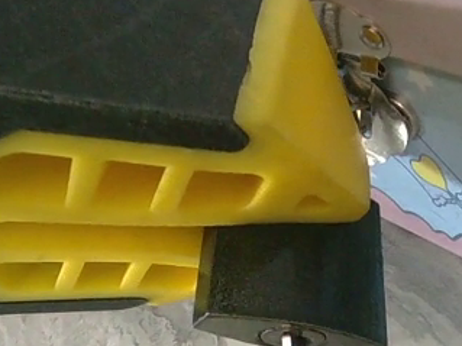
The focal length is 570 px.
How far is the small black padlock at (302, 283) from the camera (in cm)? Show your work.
Actual size ≈ 2.8 cm
Endpoints: (197, 289), (382, 279)
Apparent size = √((382 - 197)² + (289 - 279)²) = 185 px
Depth = focal length · actual size / apparent size = 570 · 2.8 / 185 = 8.6 cm
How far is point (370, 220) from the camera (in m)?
0.092
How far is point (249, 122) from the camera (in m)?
0.061
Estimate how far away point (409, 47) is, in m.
0.089
